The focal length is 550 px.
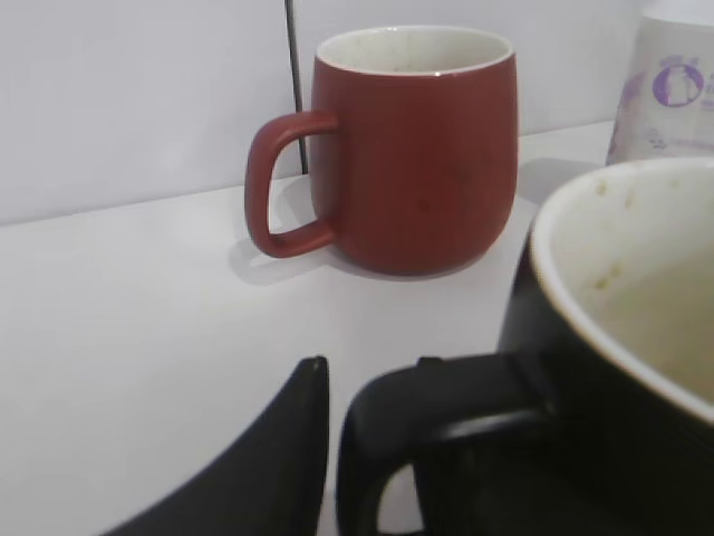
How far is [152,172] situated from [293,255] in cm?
11.9

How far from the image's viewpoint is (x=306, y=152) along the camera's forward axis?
0.316 meters

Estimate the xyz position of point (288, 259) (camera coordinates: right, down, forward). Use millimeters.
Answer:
(-30, 5, 242)

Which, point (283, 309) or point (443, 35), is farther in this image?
point (443, 35)

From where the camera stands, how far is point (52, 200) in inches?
11.06

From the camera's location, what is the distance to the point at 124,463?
15.7 cm

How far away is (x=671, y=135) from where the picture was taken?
0.219 metres

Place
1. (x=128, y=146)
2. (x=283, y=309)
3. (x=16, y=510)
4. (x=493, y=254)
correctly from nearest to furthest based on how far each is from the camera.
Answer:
(x=16, y=510)
(x=283, y=309)
(x=493, y=254)
(x=128, y=146)

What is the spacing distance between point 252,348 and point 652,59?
18.5 centimetres

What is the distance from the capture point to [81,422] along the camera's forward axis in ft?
0.557

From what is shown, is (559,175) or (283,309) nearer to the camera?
(283,309)

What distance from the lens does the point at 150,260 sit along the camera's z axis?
0.244 m

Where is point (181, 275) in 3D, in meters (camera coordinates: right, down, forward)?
(-0.075, 0.011, 0.234)

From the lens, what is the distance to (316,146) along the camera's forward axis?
219mm

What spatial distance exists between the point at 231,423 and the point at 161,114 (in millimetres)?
175

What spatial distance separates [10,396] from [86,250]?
0.286 ft

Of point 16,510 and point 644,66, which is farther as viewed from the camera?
point 644,66

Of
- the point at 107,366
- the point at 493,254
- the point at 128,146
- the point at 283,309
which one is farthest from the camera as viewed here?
the point at 128,146

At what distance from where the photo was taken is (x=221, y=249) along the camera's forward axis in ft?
0.821

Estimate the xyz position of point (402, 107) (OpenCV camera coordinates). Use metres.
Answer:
(0.015, -0.049, 0.190)

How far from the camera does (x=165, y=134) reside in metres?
0.284

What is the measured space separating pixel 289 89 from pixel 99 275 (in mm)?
135

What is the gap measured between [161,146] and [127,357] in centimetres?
13.2
